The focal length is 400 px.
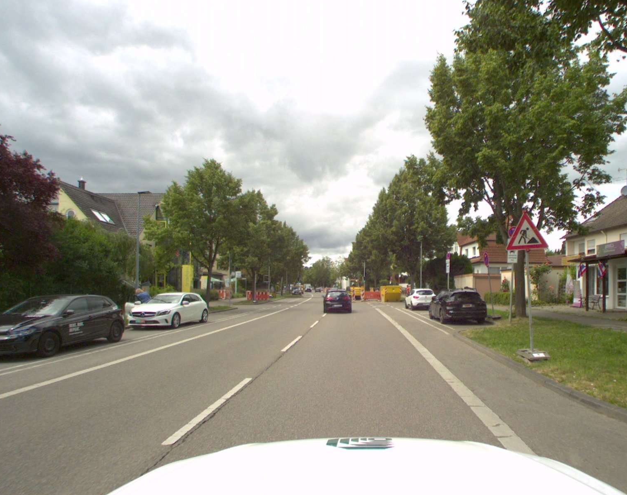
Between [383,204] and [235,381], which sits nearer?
[235,381]

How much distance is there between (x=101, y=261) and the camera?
22052mm

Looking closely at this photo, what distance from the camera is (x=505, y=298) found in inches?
981

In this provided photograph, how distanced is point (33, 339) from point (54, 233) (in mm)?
12303

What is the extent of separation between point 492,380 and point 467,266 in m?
37.8

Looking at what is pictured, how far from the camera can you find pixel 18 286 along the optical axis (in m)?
17.8

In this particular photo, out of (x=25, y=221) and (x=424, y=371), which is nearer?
(x=424, y=371)

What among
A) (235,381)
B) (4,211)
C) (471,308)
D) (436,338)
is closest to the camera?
(235,381)

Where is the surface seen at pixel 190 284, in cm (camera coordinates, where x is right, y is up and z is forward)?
(-1331, -420, 4606)

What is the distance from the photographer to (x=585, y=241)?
36347 millimetres

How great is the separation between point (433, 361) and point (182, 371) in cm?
485

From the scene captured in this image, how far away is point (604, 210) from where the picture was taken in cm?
3740

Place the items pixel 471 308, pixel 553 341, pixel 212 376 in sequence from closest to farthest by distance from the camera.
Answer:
pixel 212 376, pixel 553 341, pixel 471 308

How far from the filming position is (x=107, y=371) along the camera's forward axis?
26.0 feet

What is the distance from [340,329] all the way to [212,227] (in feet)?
50.6

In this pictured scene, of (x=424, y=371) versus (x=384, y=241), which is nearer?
(x=424, y=371)

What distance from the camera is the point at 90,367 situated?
8552 mm

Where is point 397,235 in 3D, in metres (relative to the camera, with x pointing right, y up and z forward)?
(9.17, 1.27, 42.61)

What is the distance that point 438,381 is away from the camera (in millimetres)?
6107

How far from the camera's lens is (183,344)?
11537mm

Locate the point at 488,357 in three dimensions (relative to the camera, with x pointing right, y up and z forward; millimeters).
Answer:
(3758, -2321, 8046)

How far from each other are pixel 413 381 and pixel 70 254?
19314 millimetres

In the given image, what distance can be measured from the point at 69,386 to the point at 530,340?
9935 millimetres
